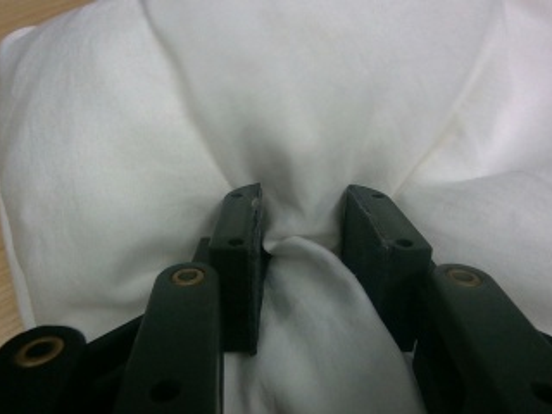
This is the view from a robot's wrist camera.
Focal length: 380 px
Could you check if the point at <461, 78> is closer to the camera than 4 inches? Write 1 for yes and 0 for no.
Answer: 0
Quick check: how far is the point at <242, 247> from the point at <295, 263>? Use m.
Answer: About 0.028 meters, straight-line.
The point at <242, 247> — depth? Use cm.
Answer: The point at <242, 247> sits about 7.6 centimeters away.
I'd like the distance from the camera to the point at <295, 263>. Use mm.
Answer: I'd say 100 millimeters.
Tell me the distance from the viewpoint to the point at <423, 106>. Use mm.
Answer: Looks like 124 millimeters.
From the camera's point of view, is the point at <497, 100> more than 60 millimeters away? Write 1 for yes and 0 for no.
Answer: 1
